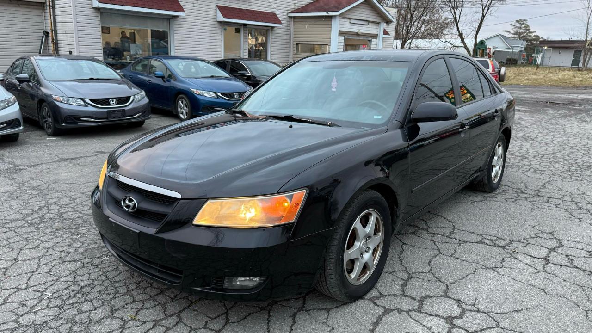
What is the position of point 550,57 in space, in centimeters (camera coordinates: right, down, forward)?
(4135, -1777, 6831)

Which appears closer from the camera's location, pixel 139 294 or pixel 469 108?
pixel 139 294

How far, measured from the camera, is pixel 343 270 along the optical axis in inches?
98.3

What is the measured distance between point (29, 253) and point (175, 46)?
545 inches

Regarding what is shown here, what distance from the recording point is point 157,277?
2.34 m

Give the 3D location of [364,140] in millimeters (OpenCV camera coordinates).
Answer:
(449, -171, 2752)

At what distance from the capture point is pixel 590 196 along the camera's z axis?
4.88 meters

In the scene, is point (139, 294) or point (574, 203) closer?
point (139, 294)

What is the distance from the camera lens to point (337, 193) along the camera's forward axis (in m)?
2.36

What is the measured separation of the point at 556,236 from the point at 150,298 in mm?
3459

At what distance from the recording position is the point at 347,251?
8.33 ft

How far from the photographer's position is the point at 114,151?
9.98 ft

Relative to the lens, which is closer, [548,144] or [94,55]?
[548,144]

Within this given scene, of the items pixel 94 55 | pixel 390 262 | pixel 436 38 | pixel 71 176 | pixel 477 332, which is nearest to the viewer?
pixel 477 332

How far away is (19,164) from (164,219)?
472 cm

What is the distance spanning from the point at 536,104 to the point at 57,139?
1426cm

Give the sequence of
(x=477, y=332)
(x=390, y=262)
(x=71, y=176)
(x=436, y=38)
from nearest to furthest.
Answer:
(x=477, y=332) < (x=390, y=262) < (x=71, y=176) < (x=436, y=38)

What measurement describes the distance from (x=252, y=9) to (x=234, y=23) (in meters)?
1.02

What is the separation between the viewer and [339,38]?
19922 millimetres

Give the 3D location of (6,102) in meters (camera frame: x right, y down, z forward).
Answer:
(-4.71, -1.04, 6.84)

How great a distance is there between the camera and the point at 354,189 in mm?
2447

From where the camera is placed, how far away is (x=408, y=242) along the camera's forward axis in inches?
142

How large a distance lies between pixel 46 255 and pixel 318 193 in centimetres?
235
